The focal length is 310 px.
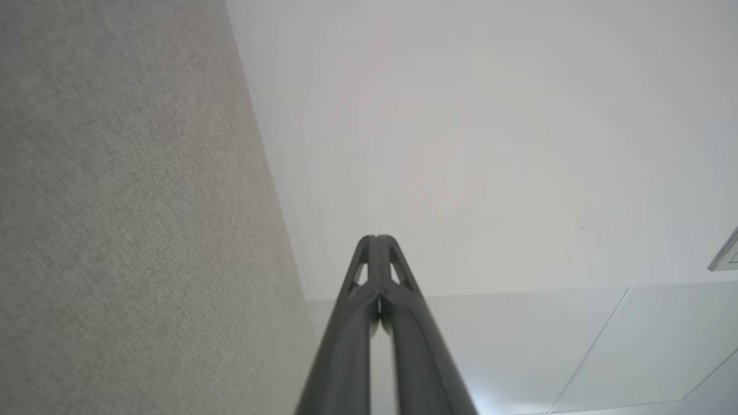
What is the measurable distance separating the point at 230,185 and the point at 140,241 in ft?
0.345

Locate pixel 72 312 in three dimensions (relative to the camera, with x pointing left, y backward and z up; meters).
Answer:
(0.138, -0.140, -0.049)

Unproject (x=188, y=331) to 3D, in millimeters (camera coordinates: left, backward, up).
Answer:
(126, -216, -87)

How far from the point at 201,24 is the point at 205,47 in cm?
1.7

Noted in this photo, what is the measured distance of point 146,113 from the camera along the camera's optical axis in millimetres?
181

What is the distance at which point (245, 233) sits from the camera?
0.980ft

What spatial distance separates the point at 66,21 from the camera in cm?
13.3

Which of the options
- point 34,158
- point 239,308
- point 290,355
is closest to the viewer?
point 34,158

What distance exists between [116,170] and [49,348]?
0.287 ft

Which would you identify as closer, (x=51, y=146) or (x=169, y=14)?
(x=51, y=146)

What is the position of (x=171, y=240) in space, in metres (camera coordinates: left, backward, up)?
(0.128, -0.201, -0.021)

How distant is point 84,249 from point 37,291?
2.5 cm

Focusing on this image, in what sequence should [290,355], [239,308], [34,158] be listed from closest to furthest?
[34,158] → [239,308] → [290,355]

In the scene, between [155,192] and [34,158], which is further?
[155,192]

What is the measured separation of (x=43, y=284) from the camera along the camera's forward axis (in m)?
0.128

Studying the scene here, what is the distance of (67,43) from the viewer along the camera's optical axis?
13.5cm

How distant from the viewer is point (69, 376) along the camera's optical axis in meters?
0.138

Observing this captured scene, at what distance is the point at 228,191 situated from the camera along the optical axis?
0.271 meters

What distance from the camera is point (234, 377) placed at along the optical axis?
274 millimetres

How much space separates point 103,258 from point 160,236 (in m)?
0.038

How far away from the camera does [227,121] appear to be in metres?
0.274

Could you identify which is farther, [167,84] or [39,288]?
[167,84]

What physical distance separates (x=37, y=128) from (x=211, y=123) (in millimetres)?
130
